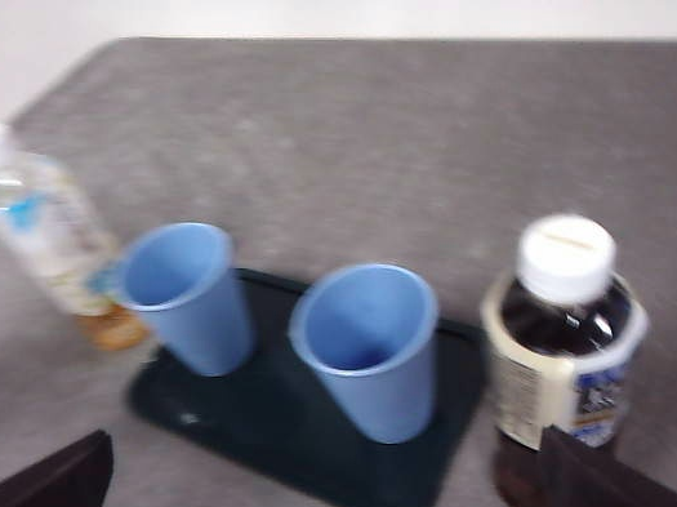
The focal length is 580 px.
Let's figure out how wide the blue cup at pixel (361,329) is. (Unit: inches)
3.2 inches.
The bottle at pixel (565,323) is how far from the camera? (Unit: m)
0.225 meters.
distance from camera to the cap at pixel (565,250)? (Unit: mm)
213 millimeters.
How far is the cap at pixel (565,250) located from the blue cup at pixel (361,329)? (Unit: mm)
196 millimeters.
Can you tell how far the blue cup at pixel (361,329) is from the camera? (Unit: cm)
39.6 centimeters.
